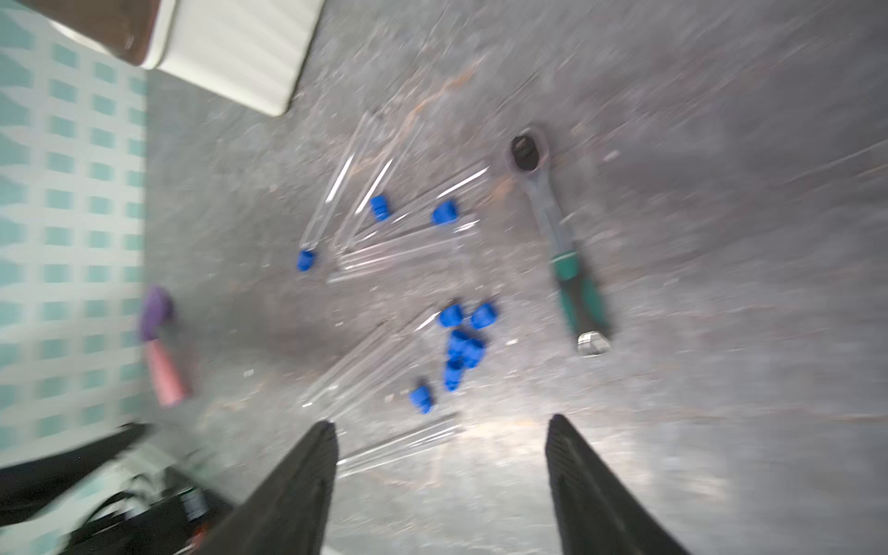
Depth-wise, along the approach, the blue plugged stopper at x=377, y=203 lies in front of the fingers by 9.2 inches.
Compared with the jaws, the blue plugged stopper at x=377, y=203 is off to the left.
